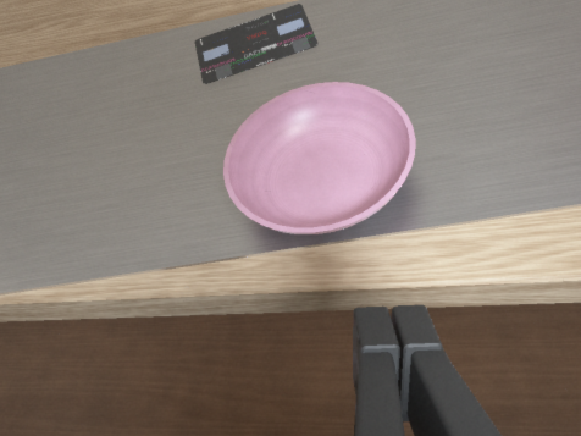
From the bowl at (319, 158) to the card at (254, 43) it is 13 cm.
The depth at the bowl at (319, 158) is 32 cm.
The picture puts the card at (254, 43) at a depth of 41 cm.
Looking at the point at (97, 417) and the point at (480, 233), the camera sits closer to the point at (480, 233).
